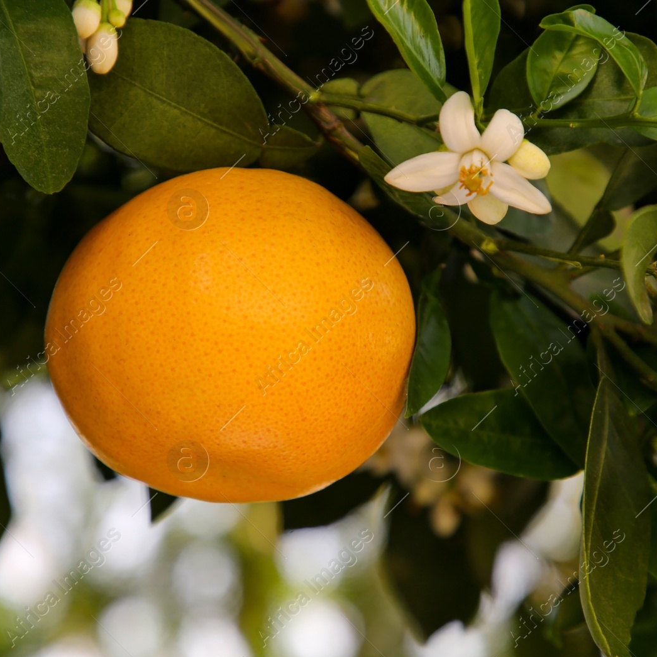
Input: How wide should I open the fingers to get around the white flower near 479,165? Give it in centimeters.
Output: 4.1 centimetres
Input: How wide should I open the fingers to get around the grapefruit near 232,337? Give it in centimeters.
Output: 10.7 centimetres
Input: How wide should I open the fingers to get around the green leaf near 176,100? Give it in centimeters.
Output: 4.1 centimetres
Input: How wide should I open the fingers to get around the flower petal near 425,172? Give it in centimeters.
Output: 1.0 centimetres
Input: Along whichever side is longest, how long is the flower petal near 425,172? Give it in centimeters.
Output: 2.1 centimetres
